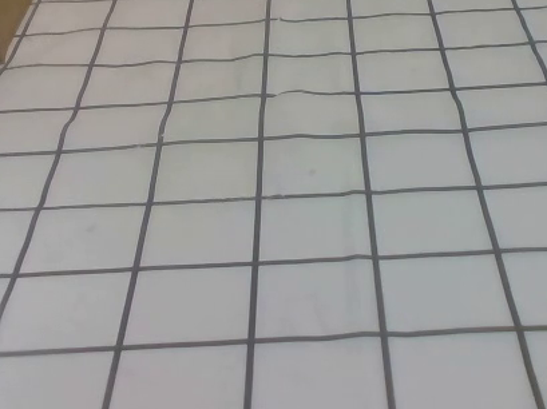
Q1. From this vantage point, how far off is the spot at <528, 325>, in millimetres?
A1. 288 mm

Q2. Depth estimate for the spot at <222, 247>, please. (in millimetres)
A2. 329 mm

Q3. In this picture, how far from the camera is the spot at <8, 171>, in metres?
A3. 0.38 m

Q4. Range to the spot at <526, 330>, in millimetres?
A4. 287 mm

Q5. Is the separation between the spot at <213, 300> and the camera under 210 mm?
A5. No

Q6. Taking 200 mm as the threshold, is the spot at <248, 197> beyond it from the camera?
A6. Yes

